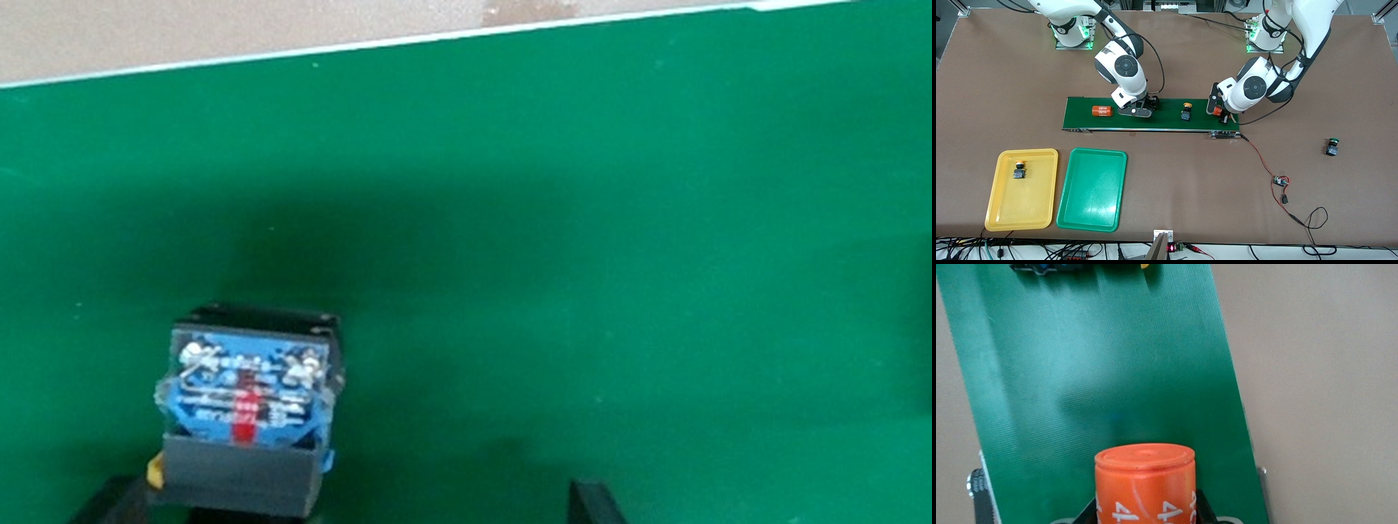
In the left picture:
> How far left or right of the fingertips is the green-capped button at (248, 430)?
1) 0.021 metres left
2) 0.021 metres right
1
